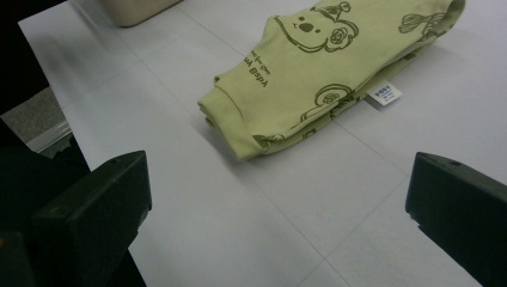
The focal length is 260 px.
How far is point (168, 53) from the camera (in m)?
0.325
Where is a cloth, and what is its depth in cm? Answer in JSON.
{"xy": [333, 48], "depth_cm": 24.6}
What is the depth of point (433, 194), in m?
0.080
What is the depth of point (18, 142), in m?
0.418
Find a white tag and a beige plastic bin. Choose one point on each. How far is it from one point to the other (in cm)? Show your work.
White tag: at (384, 92), depth ≈ 23.7 cm
Beige plastic bin: at (129, 12), depth ≈ 34.9 cm
Gap in the image plane ≈ 31.5 cm
Depth gap = 34.9 - 23.7 = 11.2 cm
Total distance = √(gap in the image plane² + depth gap²) = √(31.5² + 11.2²) = 33.4 cm
